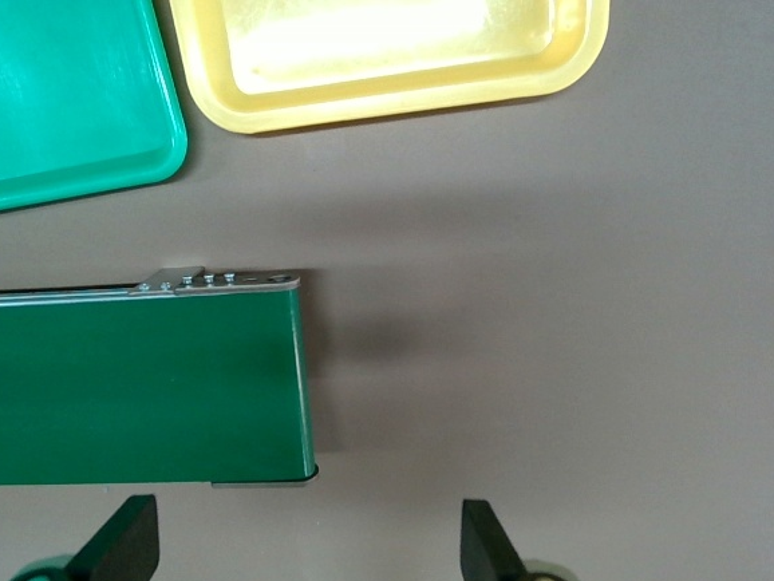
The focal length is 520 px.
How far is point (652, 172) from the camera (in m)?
0.37
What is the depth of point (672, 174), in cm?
36.7
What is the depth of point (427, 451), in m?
0.46
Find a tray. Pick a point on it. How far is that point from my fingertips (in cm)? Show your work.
Where the fingertips would meet: at (314, 512), depth ≈ 16.4 cm
Tray: at (269, 63), depth ≈ 35.3 cm
Ahead = object depth − fingertip depth = 35.3 − 16.4 = 18.9 cm
Right of the fingertips ≈ -4.3 cm
Down from the fingertips ≈ -23.8 cm
Total distance = √(ahead² + right² + down²) = √(18.9² + (-4.3)² + (-23.8)²) = 30.7 cm
